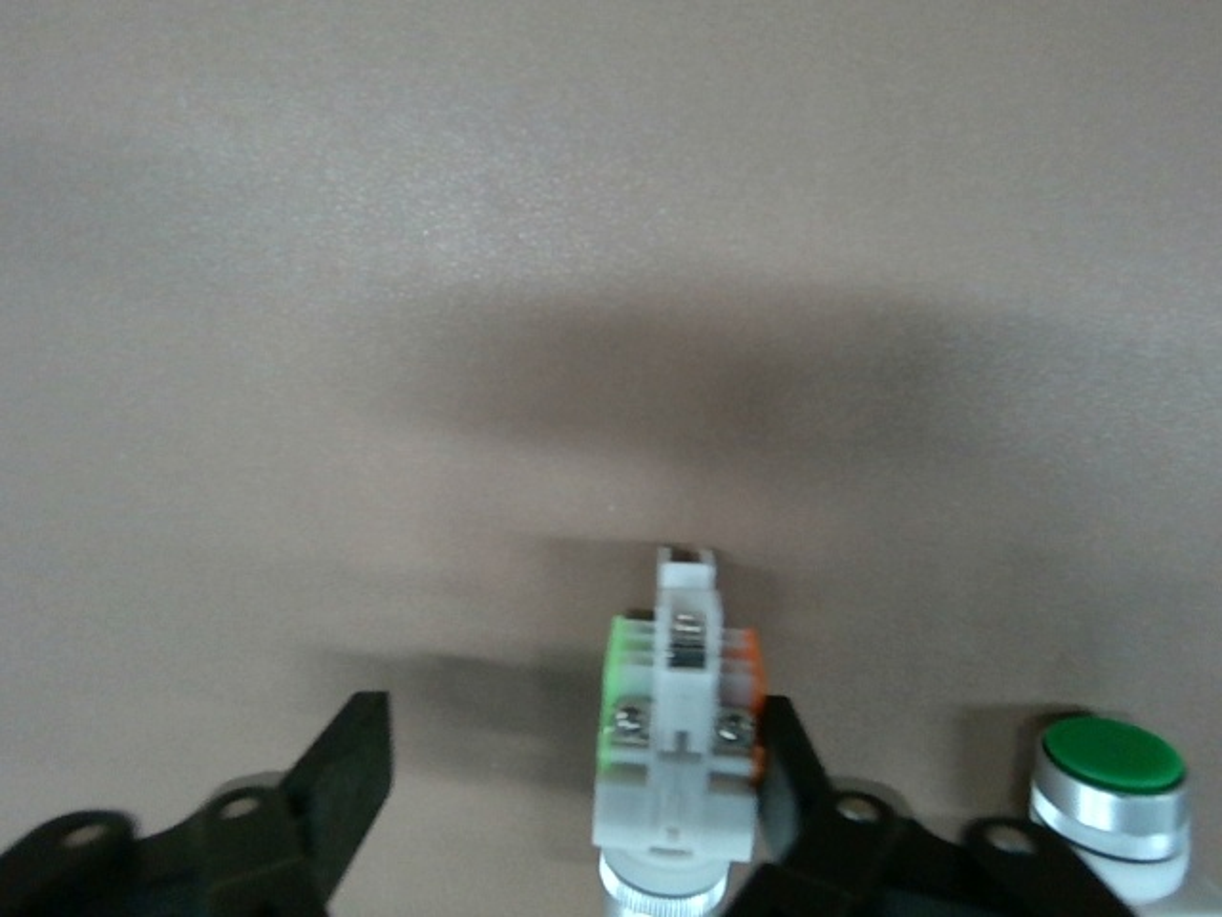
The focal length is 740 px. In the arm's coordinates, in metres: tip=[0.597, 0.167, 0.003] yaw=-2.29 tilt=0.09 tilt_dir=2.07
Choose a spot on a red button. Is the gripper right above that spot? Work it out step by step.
Red button: pixel (676, 738)
Spot straight below the gripper: (574, 724)
Gap right in the picture: about 0.023 m
Gap up in the picture: about 0.016 m
Picture right, in the arm's axes = (cos(yaw), sin(yaw)) = (cos(-2.29), sin(-2.29)) = (-0.659, -0.752)
Picture up, in the arm's axes = (-sin(yaw), cos(yaw)) = (0.752, -0.659)
Move = gap right * picture right + gap up * picture up = 0.023 * (-0.659, -0.752) + 0.016 * (0.752, -0.659) = (-0.003, -0.028) m
New position = tip + move = (0.597, 0.167) + (-0.003, -0.028) = (0.594, 0.139) m
Distance to move = sqrt((-0.003)^2 + (-0.028)^2) = 0.028 m
Lined up (within 0.02 m)? 0.028 >= 0.02, so no
